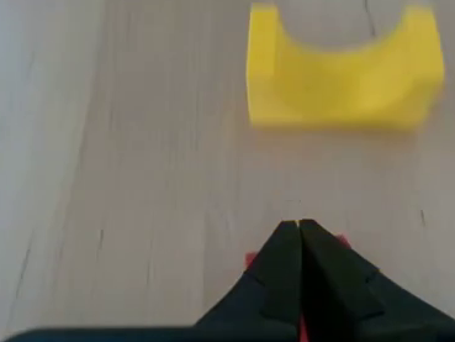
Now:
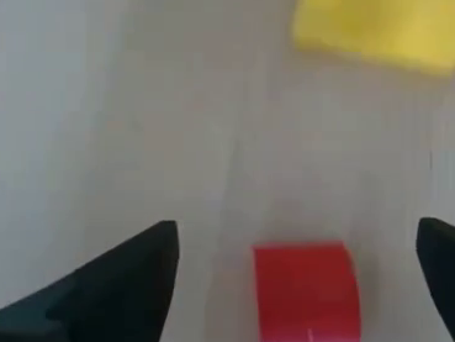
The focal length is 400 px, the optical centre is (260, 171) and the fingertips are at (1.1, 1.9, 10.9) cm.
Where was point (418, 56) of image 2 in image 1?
[376, 113]
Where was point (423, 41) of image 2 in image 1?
[378, 99]
